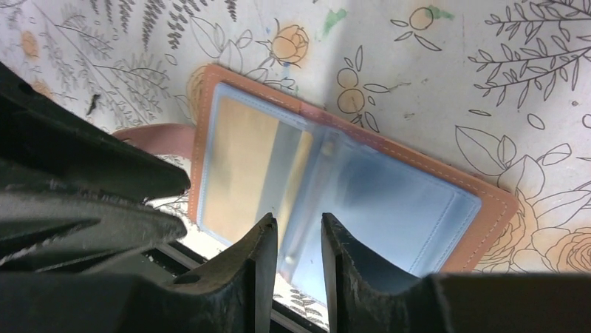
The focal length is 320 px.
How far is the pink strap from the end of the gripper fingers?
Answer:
4.1 inches
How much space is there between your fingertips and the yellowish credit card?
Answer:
2.2 inches
